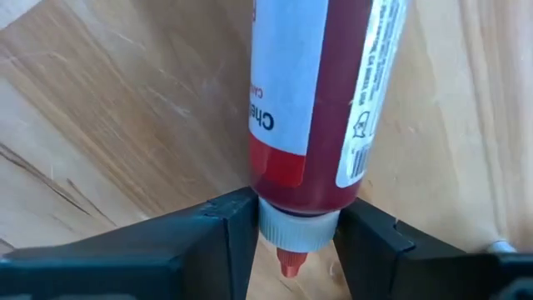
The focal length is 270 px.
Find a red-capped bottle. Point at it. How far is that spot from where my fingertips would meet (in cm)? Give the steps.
Where the fingertips would meet: pixel (297, 196), depth ≈ 10.9 cm
Red-capped bottle: pixel (325, 42), depth ≈ 5.6 cm
Ahead = object depth - fingertip depth = 5.6 - 10.9 = -5.3 cm
Right of the fingertips ≈ 0.1 cm
Down from the fingertips ≈ -4.1 cm
Distance = √(ahead² + right² + down²) = √((-5.3)² + 0.1² + (-4.1)²) = 6.7 cm
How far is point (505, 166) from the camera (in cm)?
10.9
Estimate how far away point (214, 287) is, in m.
0.051
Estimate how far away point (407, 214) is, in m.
0.117
